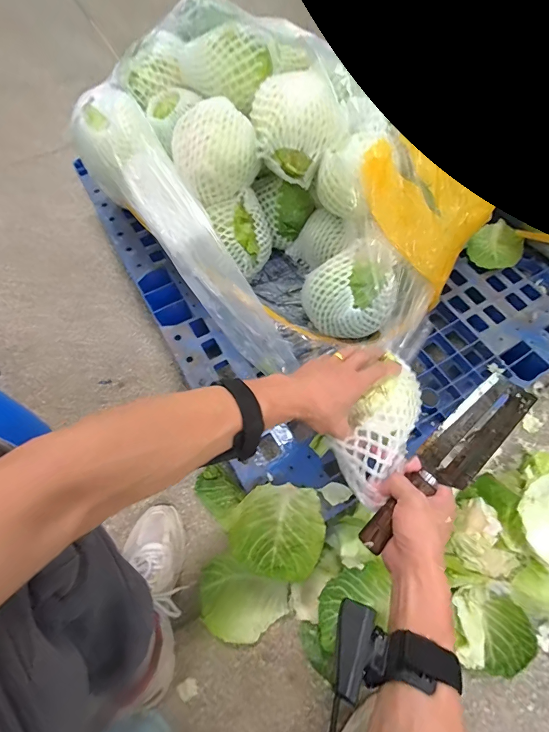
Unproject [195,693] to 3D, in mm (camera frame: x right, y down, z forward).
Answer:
(-121, 501, 553)

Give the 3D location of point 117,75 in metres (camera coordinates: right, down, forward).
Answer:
(-0.265, -0.492, 0.612)

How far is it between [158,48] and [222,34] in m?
0.14

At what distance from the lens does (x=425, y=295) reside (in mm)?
577

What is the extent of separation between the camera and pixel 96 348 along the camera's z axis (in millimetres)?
818

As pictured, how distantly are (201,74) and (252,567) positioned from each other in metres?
0.77

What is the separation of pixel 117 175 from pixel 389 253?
1.544 ft

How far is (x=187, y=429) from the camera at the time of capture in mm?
277

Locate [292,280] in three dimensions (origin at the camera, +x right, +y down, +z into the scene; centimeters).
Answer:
(3.7, -17.2, 72.9)

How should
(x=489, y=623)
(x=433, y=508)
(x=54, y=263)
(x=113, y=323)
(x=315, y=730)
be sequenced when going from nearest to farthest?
(x=433, y=508) → (x=315, y=730) → (x=489, y=623) → (x=113, y=323) → (x=54, y=263)

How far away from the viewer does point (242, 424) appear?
324mm

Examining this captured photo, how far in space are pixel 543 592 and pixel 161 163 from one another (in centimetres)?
89.9

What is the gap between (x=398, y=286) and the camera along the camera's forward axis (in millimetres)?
557

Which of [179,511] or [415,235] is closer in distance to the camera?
[415,235]

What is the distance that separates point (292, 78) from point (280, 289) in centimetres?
33.3

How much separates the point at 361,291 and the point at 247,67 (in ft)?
1.30

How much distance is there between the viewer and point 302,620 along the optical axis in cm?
58.8

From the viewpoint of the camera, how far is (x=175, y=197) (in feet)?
1.94

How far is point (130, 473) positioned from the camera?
253 mm

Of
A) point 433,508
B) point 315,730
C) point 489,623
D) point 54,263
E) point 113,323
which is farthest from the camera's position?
point 54,263

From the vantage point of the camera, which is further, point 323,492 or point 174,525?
point 174,525

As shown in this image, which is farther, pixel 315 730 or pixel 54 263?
pixel 54 263

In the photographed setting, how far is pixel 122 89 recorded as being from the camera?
0.61 metres
